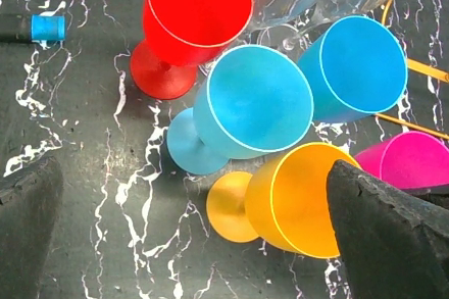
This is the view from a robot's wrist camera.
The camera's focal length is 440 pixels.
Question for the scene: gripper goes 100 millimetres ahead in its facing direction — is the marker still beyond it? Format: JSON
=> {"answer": true}
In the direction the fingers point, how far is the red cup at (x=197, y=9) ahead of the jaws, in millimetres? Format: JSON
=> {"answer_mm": 242}
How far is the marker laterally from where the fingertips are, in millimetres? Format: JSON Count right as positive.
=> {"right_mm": -189}
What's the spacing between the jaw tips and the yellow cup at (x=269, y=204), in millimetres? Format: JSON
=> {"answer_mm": 170}
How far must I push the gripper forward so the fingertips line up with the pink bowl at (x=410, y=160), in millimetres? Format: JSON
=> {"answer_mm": 134}
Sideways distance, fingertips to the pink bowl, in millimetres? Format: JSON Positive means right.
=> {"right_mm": 186}
